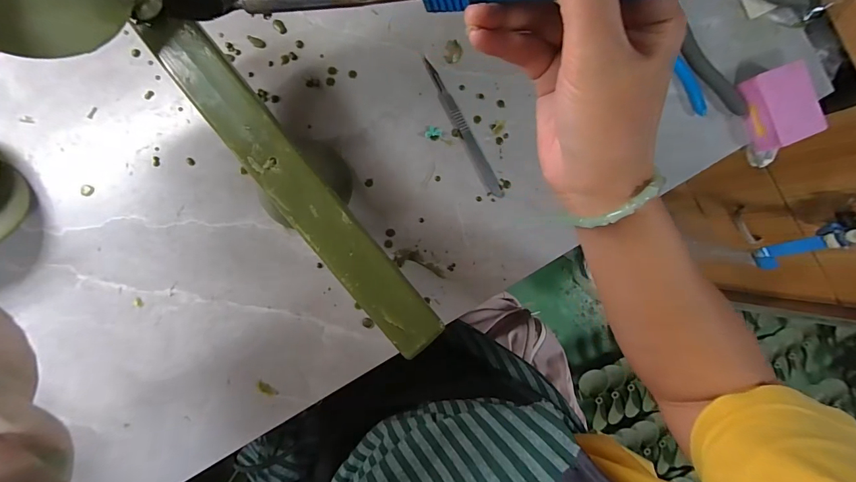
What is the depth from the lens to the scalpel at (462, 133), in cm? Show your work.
Opposite edges: (423, 57), (498, 197)
Actual span parallel to the image plane ~ 14.8 cm
Apparent span = sqrt((498 - 423)**2 + (197 - 57)**2) = 159 px
Focal length ~ 370 px
Depth = focal length * actual span / apparent span = 370 * 14.8 / 159 = 34.4 cm
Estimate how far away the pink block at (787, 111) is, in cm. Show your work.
Opposite edges: (745, 122), (817, 96)
Actual span parallel to the image plane ~ 7.7 cm
Apparent span = sqrt((817 - 745)**2 + (122 - 96)**2) = 77 px
Depth = focal length * actual span / apparent span = 370 * 7.7 / 77 = 37.0 cm
